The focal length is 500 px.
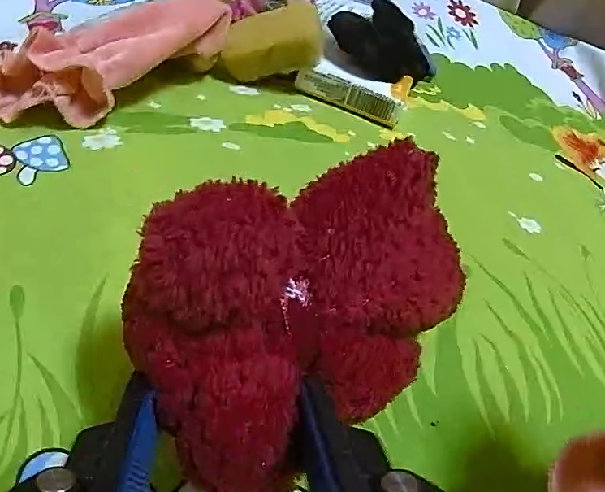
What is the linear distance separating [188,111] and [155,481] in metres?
0.22

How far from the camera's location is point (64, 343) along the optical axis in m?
0.16

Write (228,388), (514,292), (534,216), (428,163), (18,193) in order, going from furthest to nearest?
(534,216) → (514,292) → (18,193) → (428,163) → (228,388)

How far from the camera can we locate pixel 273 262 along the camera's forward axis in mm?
114

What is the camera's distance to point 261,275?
4.42 inches

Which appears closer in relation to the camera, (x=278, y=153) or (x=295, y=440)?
(x=295, y=440)

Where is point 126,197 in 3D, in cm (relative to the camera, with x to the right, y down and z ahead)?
(-8.0, -2.3, 21.9)

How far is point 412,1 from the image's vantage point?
501mm

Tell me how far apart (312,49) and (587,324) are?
0.24 m

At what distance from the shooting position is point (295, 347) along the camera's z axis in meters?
0.12

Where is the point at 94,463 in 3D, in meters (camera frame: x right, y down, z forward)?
(-0.037, 0.040, 0.080)

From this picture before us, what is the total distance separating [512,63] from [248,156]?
16.62 inches

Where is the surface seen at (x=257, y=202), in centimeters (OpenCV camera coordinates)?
(-1.1, -1.1, 12.0)

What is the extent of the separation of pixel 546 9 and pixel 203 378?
26.75 inches

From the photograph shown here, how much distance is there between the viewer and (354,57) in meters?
0.33

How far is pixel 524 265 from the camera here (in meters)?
0.27

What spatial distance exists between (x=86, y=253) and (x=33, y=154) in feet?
0.25

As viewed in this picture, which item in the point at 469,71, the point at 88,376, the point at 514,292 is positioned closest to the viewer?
the point at 88,376

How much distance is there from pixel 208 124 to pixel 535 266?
0.21 metres

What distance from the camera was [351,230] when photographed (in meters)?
0.12

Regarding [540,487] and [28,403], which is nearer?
[28,403]

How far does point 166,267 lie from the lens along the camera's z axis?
0.11 m

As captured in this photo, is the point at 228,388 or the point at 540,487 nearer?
the point at 228,388
